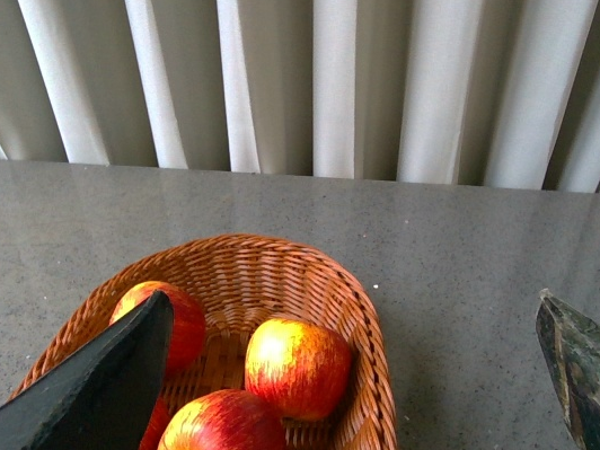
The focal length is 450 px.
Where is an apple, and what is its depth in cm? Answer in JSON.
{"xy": [299, 361], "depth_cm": 29.1}
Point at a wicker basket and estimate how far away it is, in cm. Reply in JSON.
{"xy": [248, 279], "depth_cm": 43.0}
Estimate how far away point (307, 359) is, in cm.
29.2
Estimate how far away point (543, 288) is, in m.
0.476
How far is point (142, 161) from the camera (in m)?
0.761
